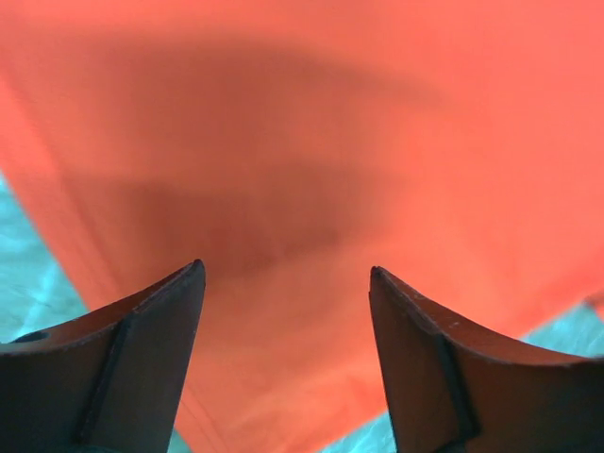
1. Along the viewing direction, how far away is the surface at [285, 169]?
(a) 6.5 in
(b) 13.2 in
(a) 6.5 in
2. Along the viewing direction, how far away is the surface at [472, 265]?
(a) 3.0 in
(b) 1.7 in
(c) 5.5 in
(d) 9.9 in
(d) 9.9 in
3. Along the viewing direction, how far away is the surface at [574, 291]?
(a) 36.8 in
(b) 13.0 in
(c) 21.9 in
(b) 13.0 in
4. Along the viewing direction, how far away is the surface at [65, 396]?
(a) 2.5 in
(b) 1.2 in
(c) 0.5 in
(a) 2.5 in
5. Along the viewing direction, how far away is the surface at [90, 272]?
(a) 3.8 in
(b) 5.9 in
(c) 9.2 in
(b) 5.9 in
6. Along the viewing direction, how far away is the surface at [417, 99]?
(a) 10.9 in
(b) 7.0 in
(b) 7.0 in
